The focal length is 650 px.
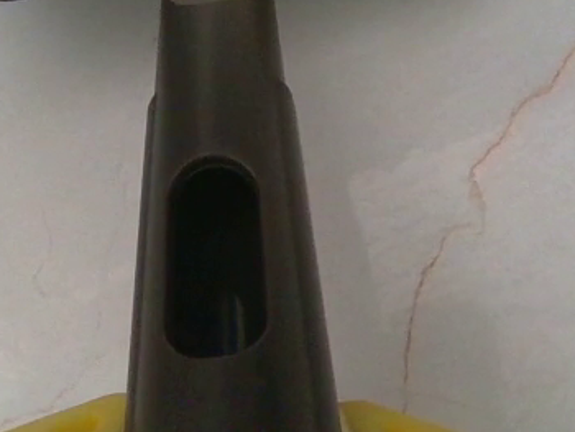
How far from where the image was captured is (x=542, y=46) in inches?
6.07

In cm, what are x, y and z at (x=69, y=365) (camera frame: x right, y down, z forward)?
(-5.5, 3.8, 16.1)

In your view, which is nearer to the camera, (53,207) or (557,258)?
(557,258)

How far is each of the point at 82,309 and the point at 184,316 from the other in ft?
0.295

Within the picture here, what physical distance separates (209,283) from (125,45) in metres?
0.111

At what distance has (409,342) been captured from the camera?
147 mm

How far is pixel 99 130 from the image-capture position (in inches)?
6.80

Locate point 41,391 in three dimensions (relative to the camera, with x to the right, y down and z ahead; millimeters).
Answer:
(-63, 45, 161)

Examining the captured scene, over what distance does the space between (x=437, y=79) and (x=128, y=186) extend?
0.082 meters

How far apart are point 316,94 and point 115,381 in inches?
3.43

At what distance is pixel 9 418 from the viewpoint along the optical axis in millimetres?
161

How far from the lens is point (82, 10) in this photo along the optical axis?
0.182 meters

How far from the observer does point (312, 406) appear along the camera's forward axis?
0.076 m

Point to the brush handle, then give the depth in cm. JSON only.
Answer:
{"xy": [224, 252], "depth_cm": 9.1}

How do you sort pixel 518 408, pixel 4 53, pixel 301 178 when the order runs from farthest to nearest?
1. pixel 4 53
2. pixel 518 408
3. pixel 301 178

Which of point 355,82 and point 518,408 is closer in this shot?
point 518,408

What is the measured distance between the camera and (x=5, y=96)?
181mm

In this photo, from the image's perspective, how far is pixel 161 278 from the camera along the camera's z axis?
84 millimetres
